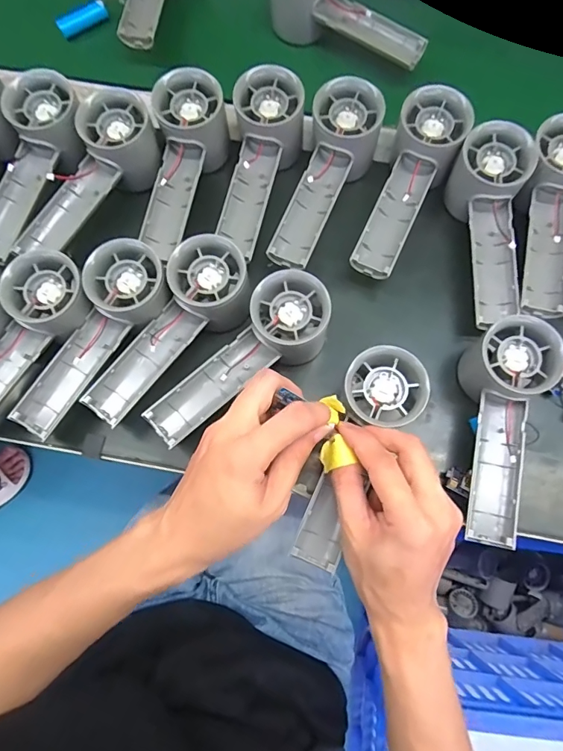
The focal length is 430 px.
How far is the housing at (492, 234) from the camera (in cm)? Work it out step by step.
Edge pixels: (502, 121), (476, 327)
True size: about 17.0 cm
Apparent size = sqrt((502 - 476)^2 + (327 - 121)^2) = 208 px
Depth = focal length * true size / apparent size = 430 * 17.0 / 208 = 35.1 cm
